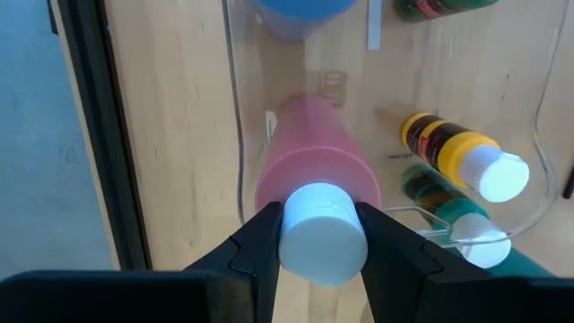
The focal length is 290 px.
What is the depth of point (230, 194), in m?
0.262
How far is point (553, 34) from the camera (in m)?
0.222
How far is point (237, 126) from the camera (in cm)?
24.1
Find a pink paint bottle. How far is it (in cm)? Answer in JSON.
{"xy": [317, 178], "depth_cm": 10.5}
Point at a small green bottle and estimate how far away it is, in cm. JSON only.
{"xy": [421, 13], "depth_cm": 18.3}
